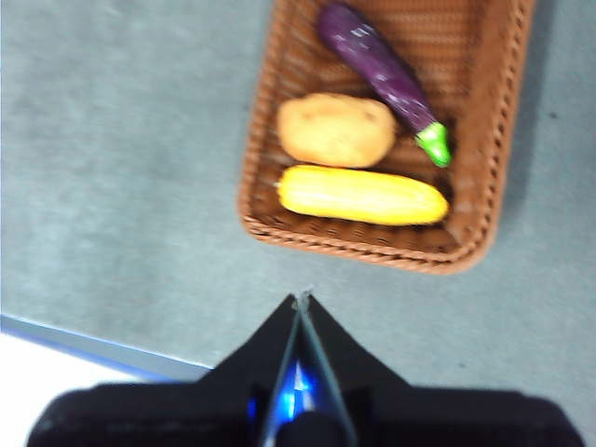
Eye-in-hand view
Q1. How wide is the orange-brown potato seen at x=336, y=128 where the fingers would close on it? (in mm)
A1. around 56 millimetres

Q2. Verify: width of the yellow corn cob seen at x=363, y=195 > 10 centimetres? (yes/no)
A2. no

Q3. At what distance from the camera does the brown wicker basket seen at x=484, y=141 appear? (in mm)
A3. around 294 millimetres

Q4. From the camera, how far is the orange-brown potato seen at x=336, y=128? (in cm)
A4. around 31.8 centimetres

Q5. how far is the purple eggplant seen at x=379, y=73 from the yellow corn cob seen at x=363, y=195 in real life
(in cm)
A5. around 9.9 centimetres

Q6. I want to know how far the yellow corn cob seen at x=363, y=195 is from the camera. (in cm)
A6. around 32.4 centimetres

